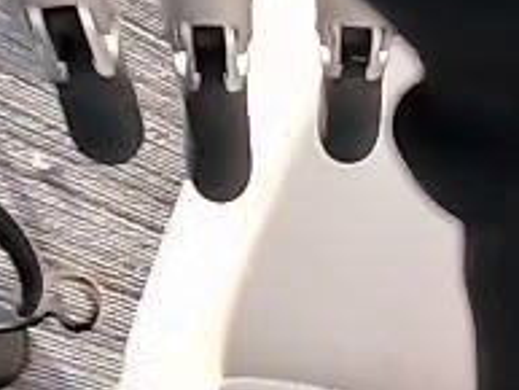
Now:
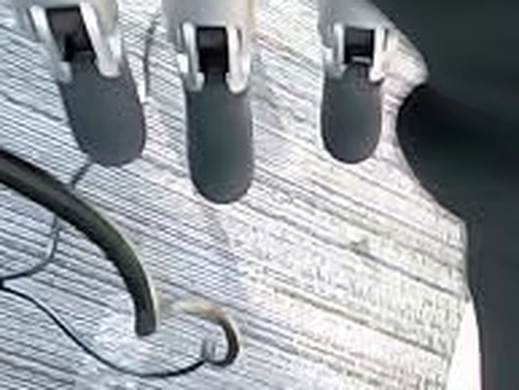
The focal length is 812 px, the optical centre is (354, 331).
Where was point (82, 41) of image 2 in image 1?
on the gripper
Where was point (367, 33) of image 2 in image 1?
on the gripper
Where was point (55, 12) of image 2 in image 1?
on the gripper
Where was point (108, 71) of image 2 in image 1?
on the gripper
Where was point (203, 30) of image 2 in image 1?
on the gripper
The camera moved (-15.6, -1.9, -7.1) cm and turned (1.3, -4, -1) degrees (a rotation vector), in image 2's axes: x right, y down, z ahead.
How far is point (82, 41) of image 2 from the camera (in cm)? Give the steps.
Match in image 1: it moves with the camera, so can't triangulate
Estimated depth ≈ 14.8 cm
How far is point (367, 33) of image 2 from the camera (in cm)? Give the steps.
Match in image 1: it moves with the camera, so can't triangulate
Estimated depth ≈ 14.9 cm
